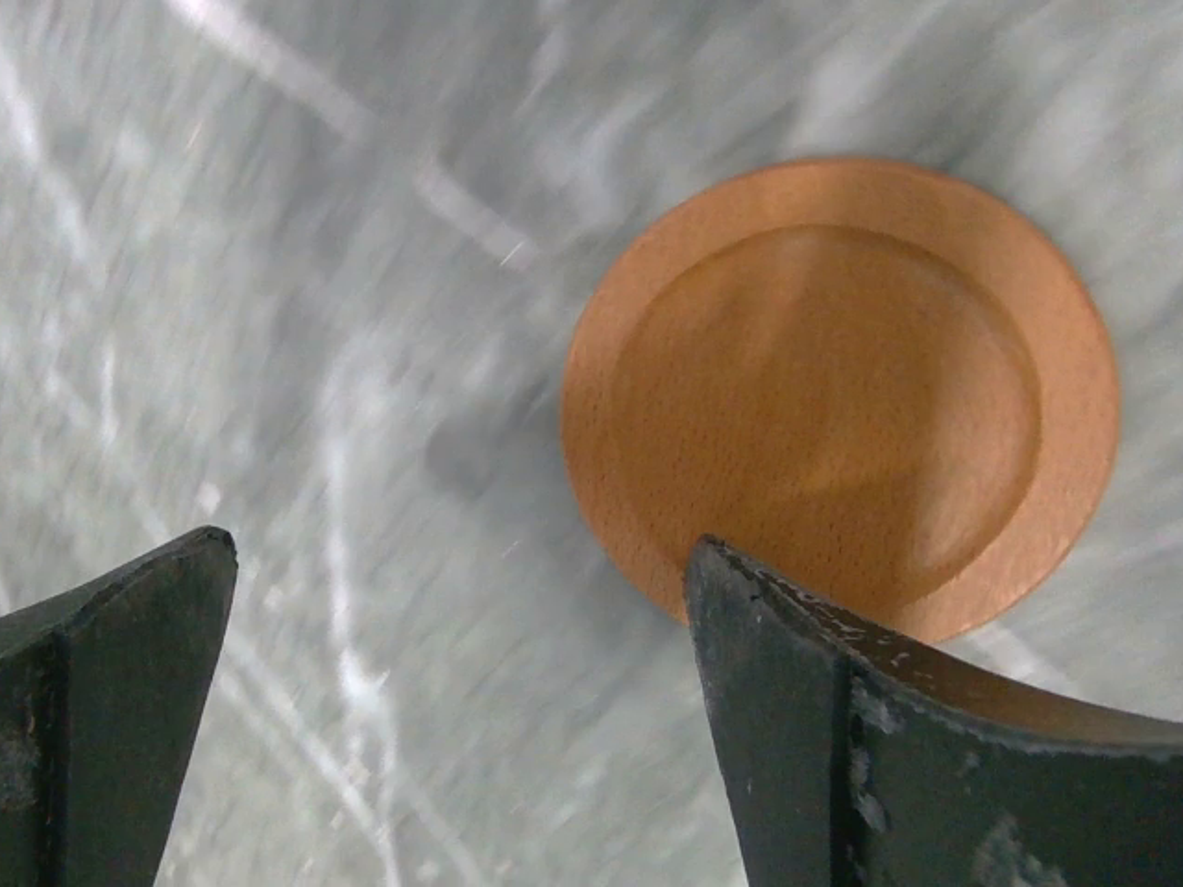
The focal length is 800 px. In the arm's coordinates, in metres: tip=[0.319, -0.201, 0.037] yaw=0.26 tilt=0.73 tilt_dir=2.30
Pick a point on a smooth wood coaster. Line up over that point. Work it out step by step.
Smooth wood coaster: pixel (840, 396)
Going straight down, the gripper lands at: (506, 501)
Offset right in the image ≈ 0.064 m
Offset up in the image ≈ 0.030 m
Image right, in the arm's axes = (cos(yaw), sin(yaw)) = (cos(0.26), sin(0.26)) = (0.966, 0.257)
Image up, in the arm's axes = (-sin(yaw), cos(yaw)) = (-0.257, 0.966)
Move = offset right * image right + offset up * image up = 0.064 * (0.966, 0.257) + 0.030 * (-0.257, 0.966) = (0.054, 0.045) m
New position = tip + move = (0.319, -0.201) + (0.054, 0.045) = (0.373, -0.156) m
Distance to move = sqrt(0.054^2 + 0.045^2) = 0.070 m
Lined up before the move (within 0.02 m)? 0.070 >= 0.02, so no
